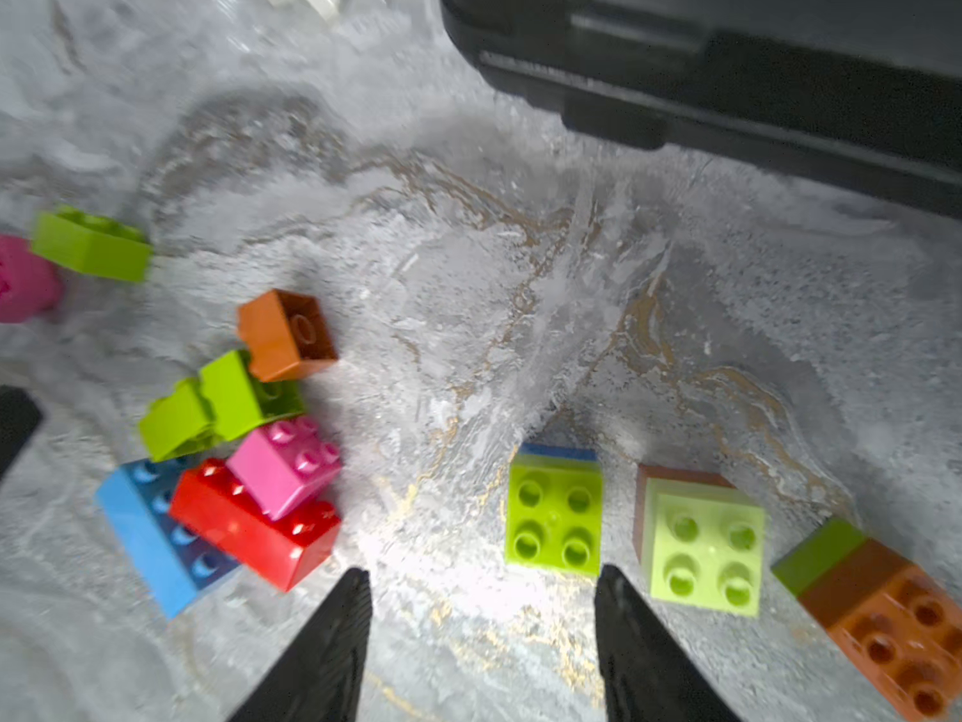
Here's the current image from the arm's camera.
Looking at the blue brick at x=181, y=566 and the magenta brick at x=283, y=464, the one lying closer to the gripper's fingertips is the magenta brick.
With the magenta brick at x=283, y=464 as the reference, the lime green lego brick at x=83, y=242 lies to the left in the picture.
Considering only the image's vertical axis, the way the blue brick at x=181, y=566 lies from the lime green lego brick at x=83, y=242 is down.
